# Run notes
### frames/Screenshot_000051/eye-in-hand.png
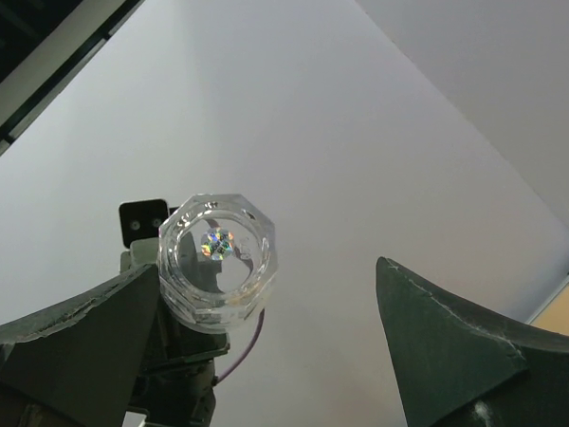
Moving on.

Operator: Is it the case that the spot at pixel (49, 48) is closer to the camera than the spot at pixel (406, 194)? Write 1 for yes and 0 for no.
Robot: 0
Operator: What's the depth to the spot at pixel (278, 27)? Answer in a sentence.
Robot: From where the picture was taken, the spot at pixel (278, 27) is about 672mm away.
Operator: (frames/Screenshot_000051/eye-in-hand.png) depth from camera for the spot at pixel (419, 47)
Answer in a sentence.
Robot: The camera is separated from the spot at pixel (419, 47) by 636mm.
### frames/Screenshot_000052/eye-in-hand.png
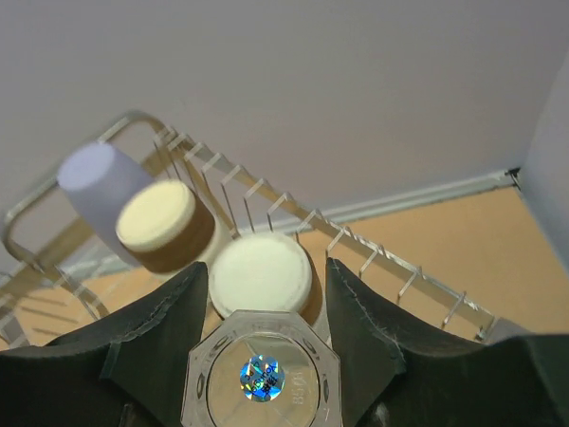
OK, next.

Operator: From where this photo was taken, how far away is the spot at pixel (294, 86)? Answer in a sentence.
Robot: The camera sees the spot at pixel (294, 86) at a depth of 521mm.
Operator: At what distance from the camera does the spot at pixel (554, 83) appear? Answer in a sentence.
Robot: From the look of it, the spot at pixel (554, 83) is 548mm from the camera.
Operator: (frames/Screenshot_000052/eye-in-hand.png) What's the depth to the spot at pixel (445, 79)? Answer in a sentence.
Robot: The z-distance from the camera to the spot at pixel (445, 79) is 533mm.
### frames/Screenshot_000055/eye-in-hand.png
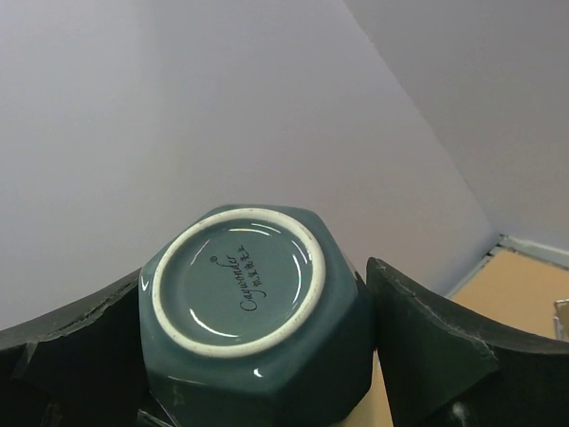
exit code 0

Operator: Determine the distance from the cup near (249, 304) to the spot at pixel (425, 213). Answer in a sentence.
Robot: The direct distance between the cup near (249, 304) and the spot at pixel (425, 213) works out to 771mm.
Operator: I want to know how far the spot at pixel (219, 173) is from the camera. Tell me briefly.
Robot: The depth at the spot at pixel (219, 173) is 660mm.
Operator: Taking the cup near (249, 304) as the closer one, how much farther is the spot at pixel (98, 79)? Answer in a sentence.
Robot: The range offset of the spot at pixel (98, 79) beyond the cup near (249, 304) is 485mm.
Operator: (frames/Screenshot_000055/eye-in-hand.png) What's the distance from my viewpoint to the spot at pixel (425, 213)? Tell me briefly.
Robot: The depth of the spot at pixel (425, 213) is 799mm.
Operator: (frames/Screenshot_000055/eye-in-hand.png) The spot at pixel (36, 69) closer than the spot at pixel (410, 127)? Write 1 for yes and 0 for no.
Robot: 1
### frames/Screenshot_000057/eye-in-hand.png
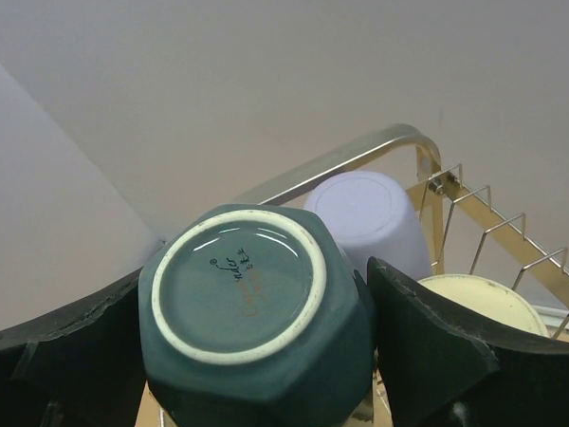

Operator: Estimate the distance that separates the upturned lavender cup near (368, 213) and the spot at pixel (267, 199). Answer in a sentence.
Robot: In the real scene, the upturned lavender cup near (368, 213) and the spot at pixel (267, 199) are separated by 89mm, point to point.
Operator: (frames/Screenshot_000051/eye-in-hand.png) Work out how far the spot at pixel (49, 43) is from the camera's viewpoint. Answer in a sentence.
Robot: In camera coordinates, the spot at pixel (49, 43) has a depth of 2108mm.
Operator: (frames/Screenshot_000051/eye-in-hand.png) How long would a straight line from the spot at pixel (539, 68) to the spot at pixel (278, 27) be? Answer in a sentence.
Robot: The direct distance between the spot at pixel (539, 68) and the spot at pixel (278, 27) works out to 414mm.
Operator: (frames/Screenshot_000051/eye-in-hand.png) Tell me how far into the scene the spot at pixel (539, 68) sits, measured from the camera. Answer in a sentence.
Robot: The spot at pixel (539, 68) has a depth from the camera of 497mm.
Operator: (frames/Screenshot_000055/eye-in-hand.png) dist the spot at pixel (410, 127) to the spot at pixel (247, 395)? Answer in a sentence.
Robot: The spot at pixel (410, 127) and the spot at pixel (247, 395) are 747mm apart.
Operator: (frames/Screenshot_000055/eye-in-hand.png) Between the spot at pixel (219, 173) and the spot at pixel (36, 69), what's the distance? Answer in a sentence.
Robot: The spot at pixel (36, 69) lies at a distance from the spot at pixel (219, 173) of about 312mm.
